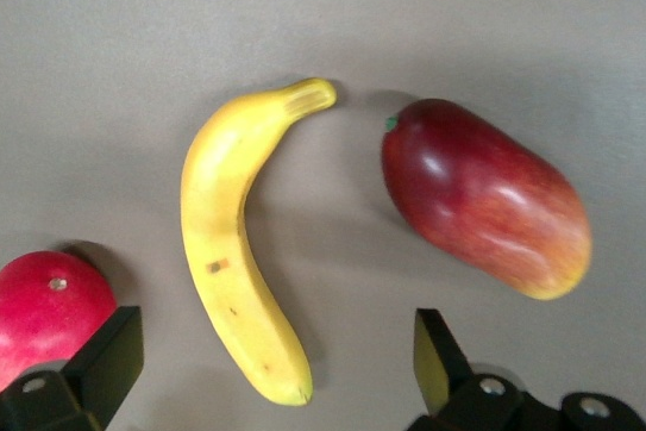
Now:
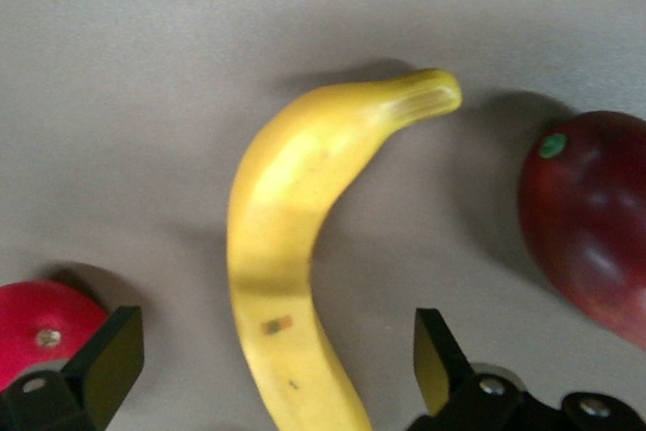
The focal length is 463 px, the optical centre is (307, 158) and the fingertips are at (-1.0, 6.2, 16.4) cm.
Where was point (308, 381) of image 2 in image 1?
[244, 309]
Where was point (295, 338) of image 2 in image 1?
[232, 275]
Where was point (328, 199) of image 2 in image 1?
[248, 172]
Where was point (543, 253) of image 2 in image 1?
[401, 203]
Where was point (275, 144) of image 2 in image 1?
[206, 137]
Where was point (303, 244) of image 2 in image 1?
[232, 205]
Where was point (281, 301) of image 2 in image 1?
[219, 247]
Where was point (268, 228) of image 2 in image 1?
[205, 195]
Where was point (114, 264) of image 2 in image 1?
[106, 239]
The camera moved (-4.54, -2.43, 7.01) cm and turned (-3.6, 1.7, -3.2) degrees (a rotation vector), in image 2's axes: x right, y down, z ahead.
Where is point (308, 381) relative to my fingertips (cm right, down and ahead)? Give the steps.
Same point in image 1: (244, 309)
Lens distortion: small
Without the rotation = (244, 309) rotated by (3.6, -1.7, 3.2) degrees = (224, 274)
Parallax in y = 274 - 381 = -107 px
Pixels from centre = 274 - 158 = 116 px
Depth = (focal length * move down - pixels from centre * move ahead) / parallax = (463 * (-2.43) - 116 * 7.01) / (-107) = (-1125.09 - 813.16) / (-107) = -1938.25 / (-107) = 18.1 cm
Right of the camera = (x - centre x) * depth / focal length = (308 - 307) * 18.1 / 463 = 0.0 cm
Down from the camera = (y - centre y) * depth / focal length = (381 - 158) * 18.1 / 463 = 8.7 cm
Offset = (right, down, depth) - fingertips = (0.0, 8.7, 18.1) - (-1.0, 6.2, 16.4) = (1.0, 2.5, 1.7) cm
Between the fingers? no
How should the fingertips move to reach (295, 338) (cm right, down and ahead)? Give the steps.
Same point in image 1: (232, 275)
Lens distortion: small
Without the rotation = (232, 275) rotated by (3.6, -1.7, 3.2) degrees = (213, 240)
Parallax in y = 240 - 338 = -98 px
Pixels from centre = 240 - 158 = 82 px
Depth = (focal length * move down - pixels from centre * move ahead) / parallax = (463 * (-2.43) - 82 * 7.01) / (-98) = (-1125.09 - 574.82) / (-98) = -1699.91 / (-98) = 17.3 cm
Right of the camera = (x - centre x) * depth / focal length = (295 - 307) * 17.3 / 463 = -0.4 cm
Down from the camera = (y - centre y) * depth / focal length = (338 - 158) * 17.3 / 463 = 6.7 cm
Offset = (right, down, depth) - fingertips = (-0.4, 6.7, 17.3) - (-1.0, 6.2, 16.4) = (0.6, 0.5, 0.9) cm
Between the fingers? maybe
